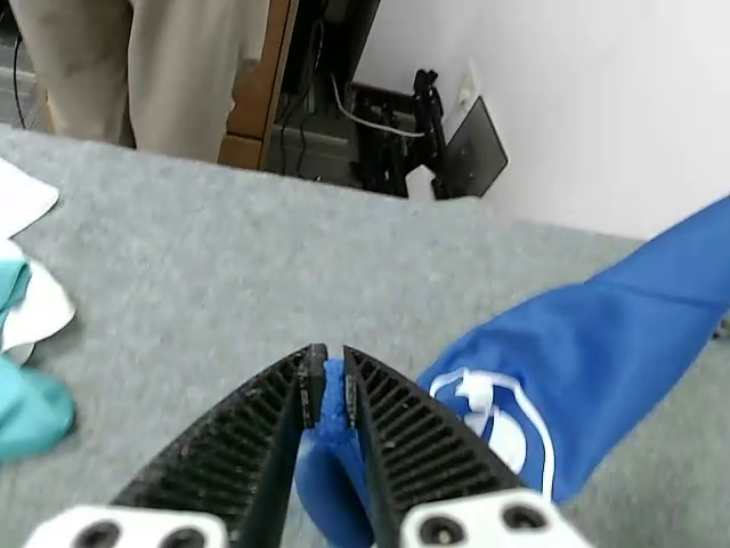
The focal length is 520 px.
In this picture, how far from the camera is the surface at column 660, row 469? 450 mm
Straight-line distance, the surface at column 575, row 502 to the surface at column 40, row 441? 393 mm
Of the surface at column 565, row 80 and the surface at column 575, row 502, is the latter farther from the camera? no
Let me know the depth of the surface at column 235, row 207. 520 mm
